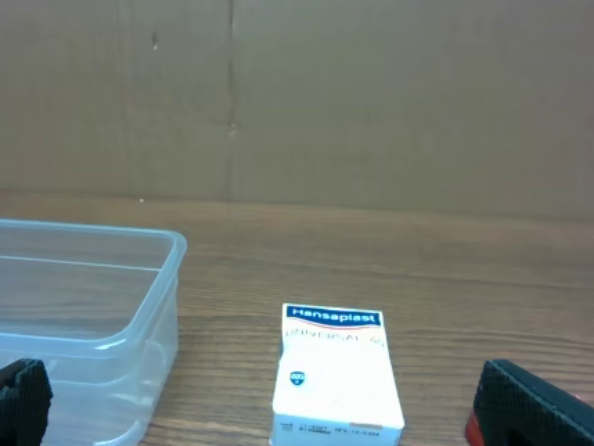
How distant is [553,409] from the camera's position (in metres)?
0.07

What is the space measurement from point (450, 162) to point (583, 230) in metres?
0.19

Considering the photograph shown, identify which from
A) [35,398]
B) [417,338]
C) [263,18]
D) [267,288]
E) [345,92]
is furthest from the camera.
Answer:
[345,92]

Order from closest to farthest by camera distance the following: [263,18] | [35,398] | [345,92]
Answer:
1. [35,398]
2. [263,18]
3. [345,92]

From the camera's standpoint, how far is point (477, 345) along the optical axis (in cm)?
39.2

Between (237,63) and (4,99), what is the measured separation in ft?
1.08

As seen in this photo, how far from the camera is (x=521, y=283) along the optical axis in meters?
0.48

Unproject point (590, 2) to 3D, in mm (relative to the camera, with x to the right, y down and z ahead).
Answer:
(329, -249, 531)

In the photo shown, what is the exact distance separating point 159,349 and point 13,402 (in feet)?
0.74

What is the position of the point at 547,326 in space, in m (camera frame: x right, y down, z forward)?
(0.223, 0.092, 0.422)

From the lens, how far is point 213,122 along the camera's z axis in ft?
1.95

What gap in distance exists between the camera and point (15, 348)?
0.22 meters

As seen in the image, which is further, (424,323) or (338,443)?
(424,323)

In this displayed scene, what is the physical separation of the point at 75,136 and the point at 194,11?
240 millimetres

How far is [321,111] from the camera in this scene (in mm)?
587

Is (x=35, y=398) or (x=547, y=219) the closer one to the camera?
(x=35, y=398)

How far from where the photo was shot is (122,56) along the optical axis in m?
0.56

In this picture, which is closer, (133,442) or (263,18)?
(133,442)

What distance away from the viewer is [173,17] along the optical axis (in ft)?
1.77

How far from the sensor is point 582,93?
573 millimetres

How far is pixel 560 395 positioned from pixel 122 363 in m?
0.21

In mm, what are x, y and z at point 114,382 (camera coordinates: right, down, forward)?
(-101, 88, 240)

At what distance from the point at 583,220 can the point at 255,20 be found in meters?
0.50
